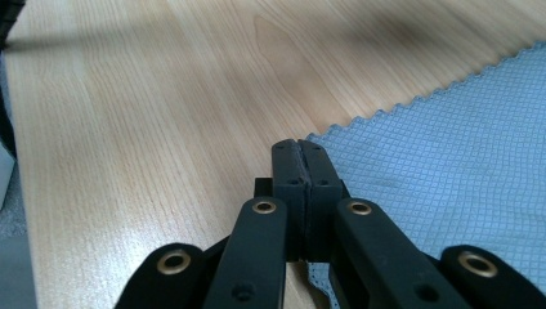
Question: How far from the camera would you say the spot at pixel (84, 14) is?
(A) 16.7 cm
(B) 3.7 cm
(C) 7.8 cm
(D) 1.7 cm
Answer: A

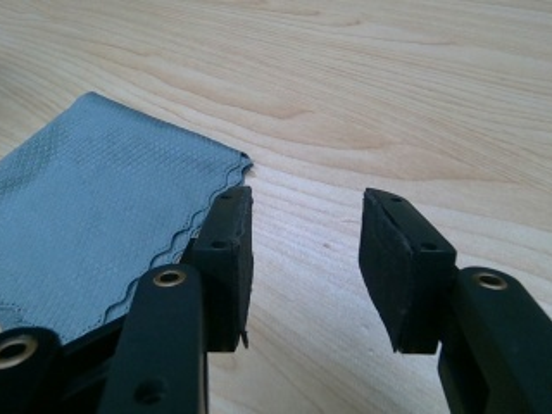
Question: How far from the camera would you say the cloth seen at (76, 207) is?
(A) 18.8 cm
(B) 12.0 cm
Answer: A

